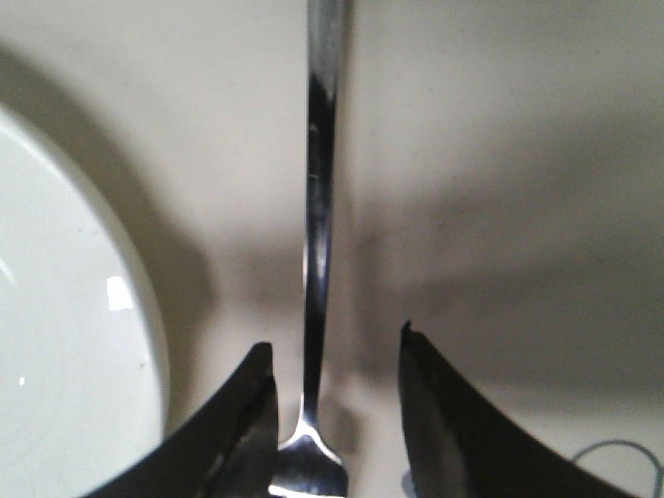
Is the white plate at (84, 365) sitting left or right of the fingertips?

Going by the photo, left.

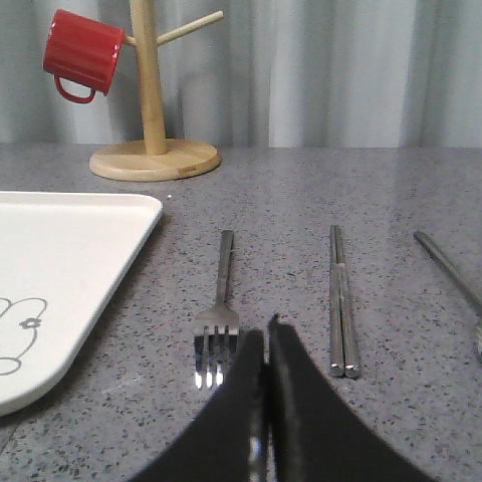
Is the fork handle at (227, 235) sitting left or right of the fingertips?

Going by the photo, left.

